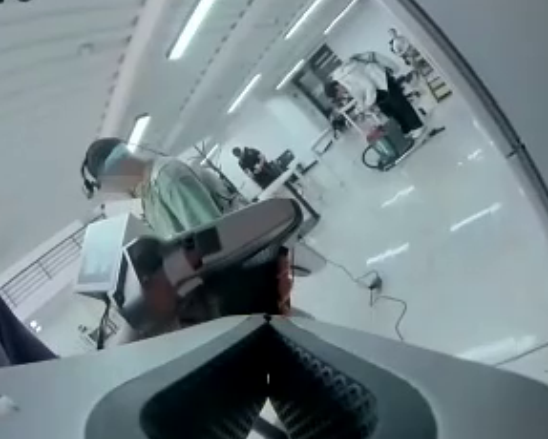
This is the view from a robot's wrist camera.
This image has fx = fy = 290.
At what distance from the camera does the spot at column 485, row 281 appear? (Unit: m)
The camera is separated from the spot at column 485, row 281 by 1.14m.
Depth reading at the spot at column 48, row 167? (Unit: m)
Seen from the camera, the spot at column 48, row 167 lies at a depth of 2.60m.
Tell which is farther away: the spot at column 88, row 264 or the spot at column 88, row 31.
Between the spot at column 88, row 264 and the spot at column 88, row 31, the more distant from the lens is the spot at column 88, row 31.
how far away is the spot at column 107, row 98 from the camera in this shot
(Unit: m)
The z-distance from the camera to the spot at column 107, row 98 is 2.62m.
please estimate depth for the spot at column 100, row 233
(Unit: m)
Seen from the camera, the spot at column 100, row 233 lies at a depth of 0.22m.
